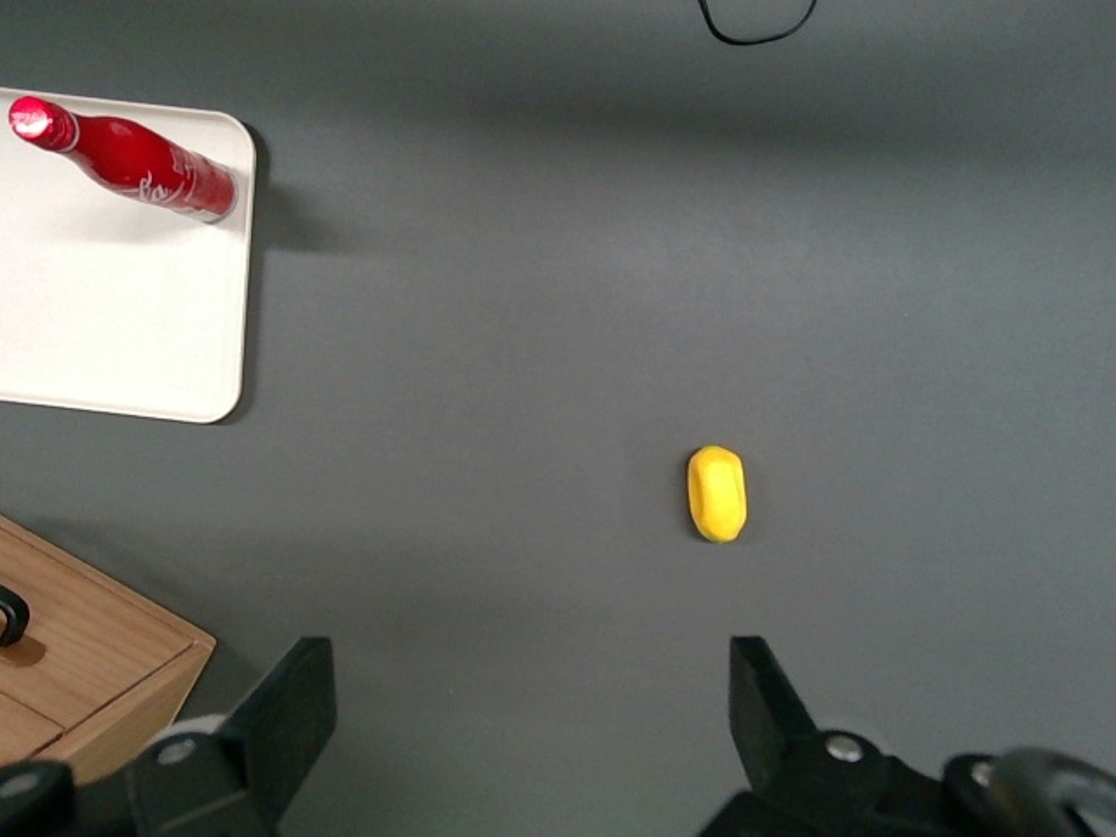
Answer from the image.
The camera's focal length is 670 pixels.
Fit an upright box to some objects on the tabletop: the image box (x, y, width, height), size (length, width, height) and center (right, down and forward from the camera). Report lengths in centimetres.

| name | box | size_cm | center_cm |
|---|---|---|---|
| yellow oval object | [687, 446, 59, 96] | [7.6, 4.3, 4.6] | [13.4, 6.1, 57.4] |

